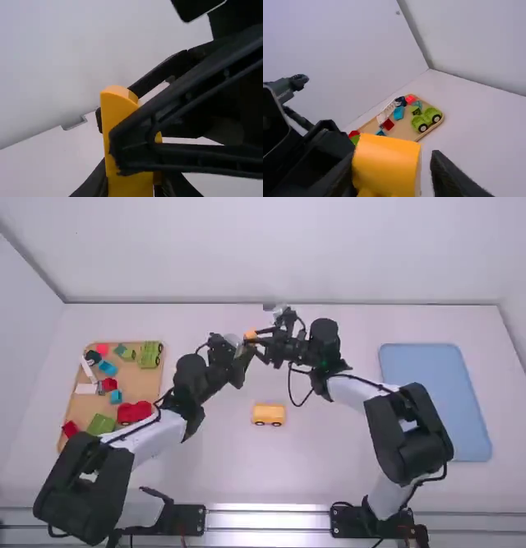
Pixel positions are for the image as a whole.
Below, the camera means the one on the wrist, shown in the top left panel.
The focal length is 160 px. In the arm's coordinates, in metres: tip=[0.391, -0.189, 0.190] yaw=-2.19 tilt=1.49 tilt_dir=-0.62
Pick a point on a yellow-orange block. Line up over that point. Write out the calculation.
Yellow-orange block: pixel (117, 111)
Spot straight below the gripper: (135, 158)
Error right in the picture ~ -0.008 m
Error up in the picture ~ -0.013 m, ignoring height (the point only appears above the landing spot because of the viewpoint)
Picture right, in the arm's axes = (cos(yaw), sin(yaw)) = (cos(-2.19), sin(-2.19)) = (-0.580, -0.814)
Picture up, in the arm's axes = (-sin(yaw), cos(yaw)) = (0.814, -0.580)
Move = error right * picture right + error up * picture up = -0.008 * (-0.580, -0.814) + (-0.013) * (0.814, -0.580) = (-0.006, 0.014) m
Target = tip + move = (0.391, -0.189) + (-0.006, 0.014) = (0.385, -0.175) m
Length of the move = sqrt((-0.006)**2 + 0.014**2) = 0.015 m
Already lined up (within 0.02 m)? 0.015 < 0.02, so yes
